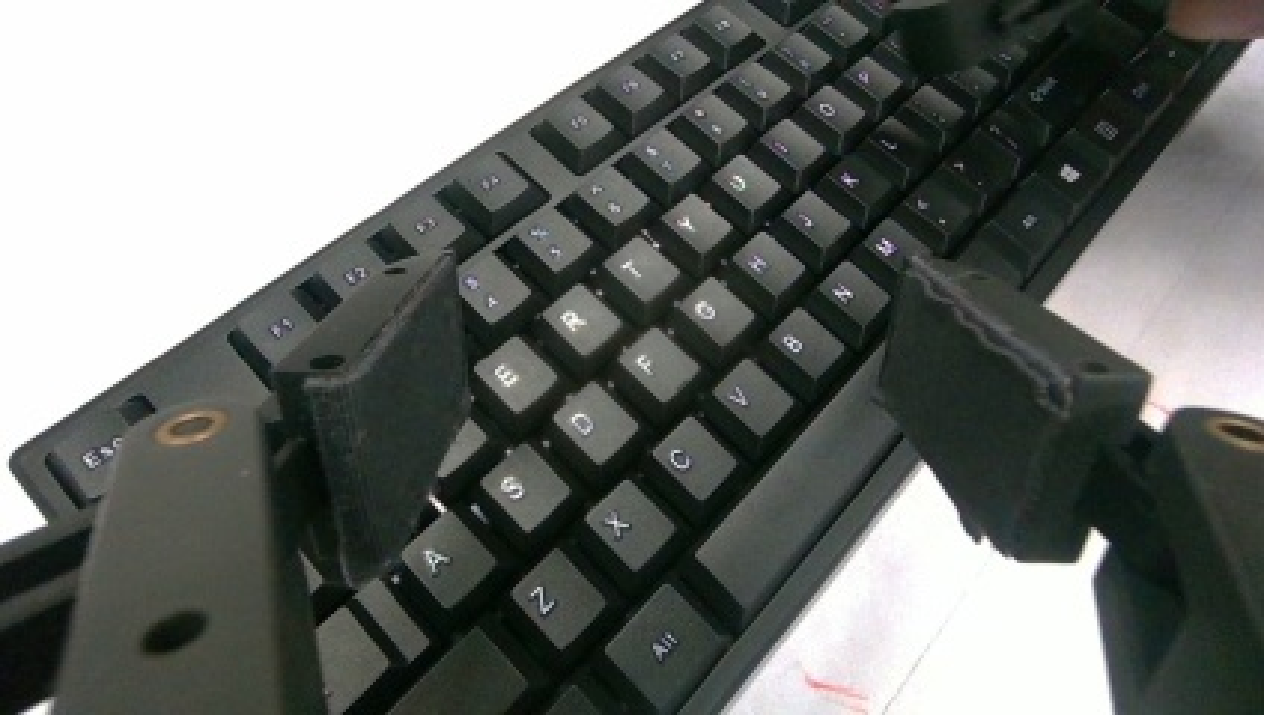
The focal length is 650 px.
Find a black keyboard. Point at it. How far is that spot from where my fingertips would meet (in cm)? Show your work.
Where the fingertips would meet: at (660, 329), depth ≈ 10.8 cm
Black keyboard: at (681, 224), depth ≈ 15.3 cm
Ahead = object depth - fingertip depth = 15.3 - 10.8 = 4.5 cm
Right of the fingertips ≈ 0.7 cm
Down from the fingertips ≈ -2.7 cm
Total distance = √(ahead² + right² + down²) = √(4.5² + 0.7² + (-2.7)²) = 5.3 cm
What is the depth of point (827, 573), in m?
0.131
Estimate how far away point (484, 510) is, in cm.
12.5
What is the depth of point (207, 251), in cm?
16.1
